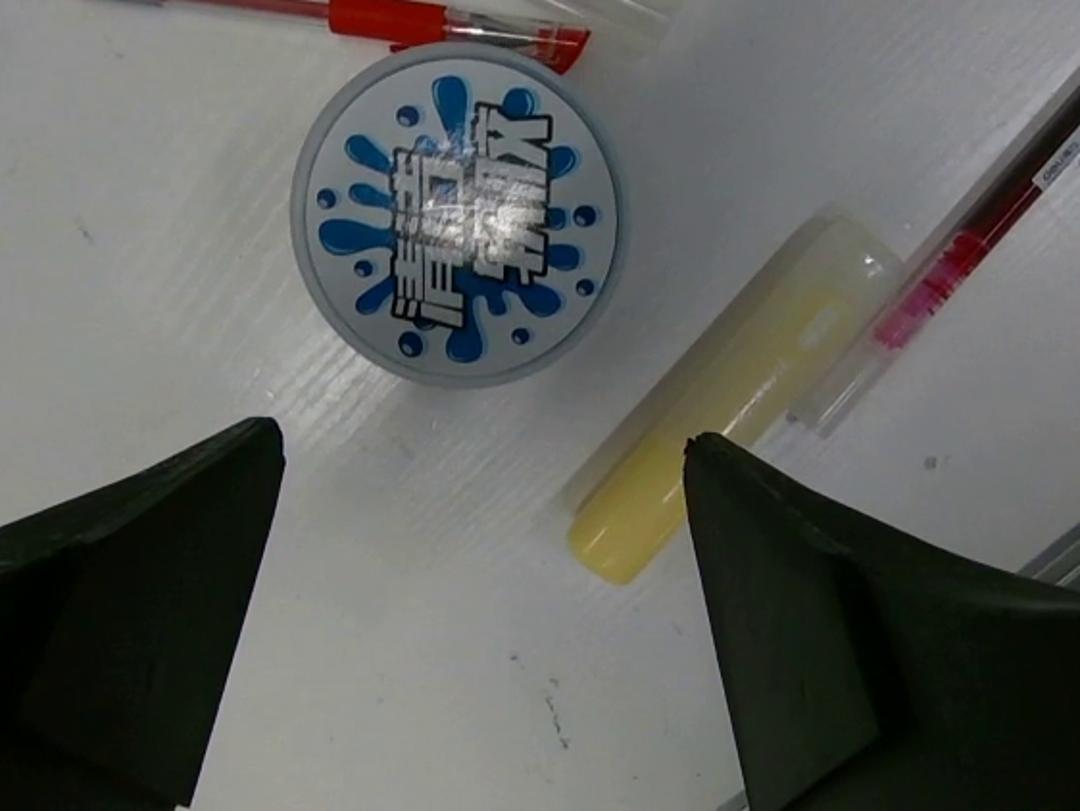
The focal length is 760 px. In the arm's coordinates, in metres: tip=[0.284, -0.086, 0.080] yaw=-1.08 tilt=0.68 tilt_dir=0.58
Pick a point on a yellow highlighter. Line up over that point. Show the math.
Yellow highlighter: at (831, 277)
Where the gripper would land: (507, 368)
Error right in the picture ≈ 0.086 m
Error up in the picture ≈ 0.028 m
Picture right, in the arm's axes = (cos(yaw), sin(yaw)) = (cos(-1.08), sin(-1.08)) = (0.471, -0.882)
Picture up, in the arm's axes = (-sin(yaw), cos(yaw)) = (0.882, 0.471)
Move = error right * picture right + error up * picture up = 0.086 * (0.471, -0.882) + 0.028 * (0.882, 0.471) = (0.065, -0.063) m
Goal = tip + move = (0.284, -0.086) + (0.065, -0.063) = (0.349, -0.149) m
Length of the move = sqrt(0.065^2 + (-0.063)^2) = 0.091 m
Lined up before the move (within 0.02 m)? 0.091 >= 0.02, so no
